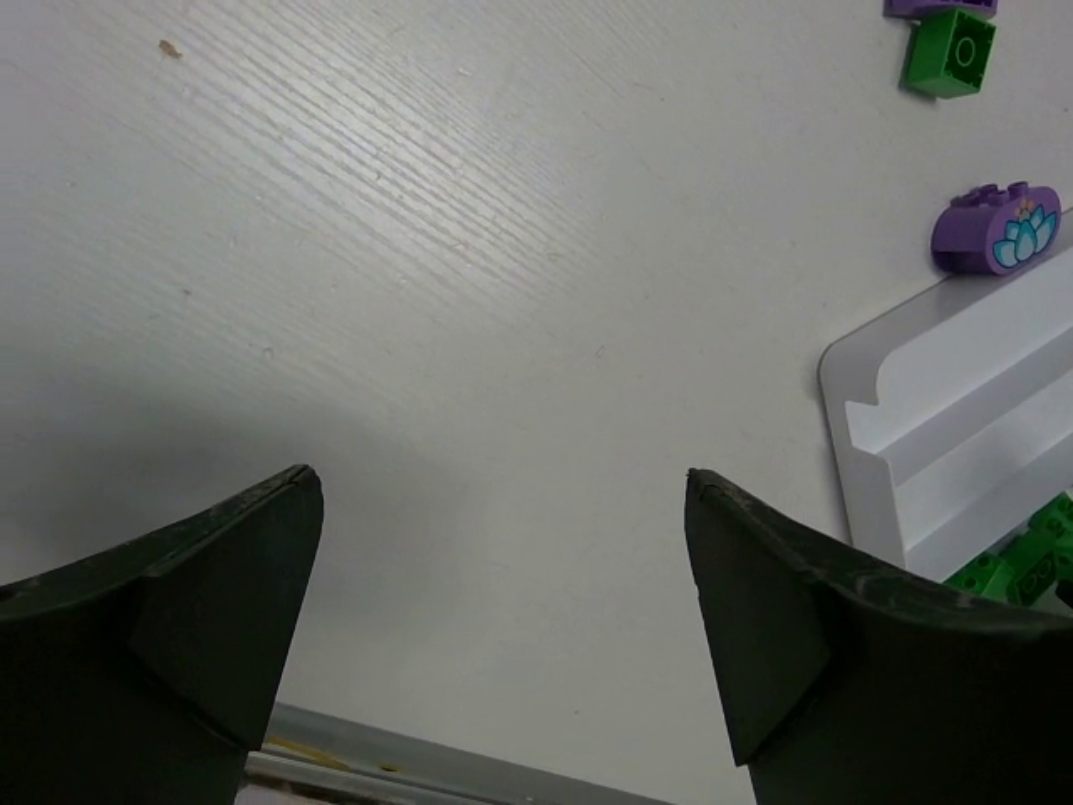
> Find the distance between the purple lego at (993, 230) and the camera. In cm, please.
Estimated at 35 centimeters.
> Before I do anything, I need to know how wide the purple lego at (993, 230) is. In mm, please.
Around 66 millimeters, I'd say.
